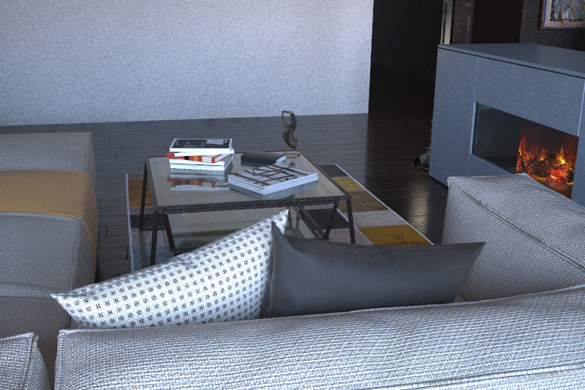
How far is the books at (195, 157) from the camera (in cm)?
304.6
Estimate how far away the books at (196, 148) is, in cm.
306.1
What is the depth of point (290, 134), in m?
3.158
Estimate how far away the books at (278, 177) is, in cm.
281.1
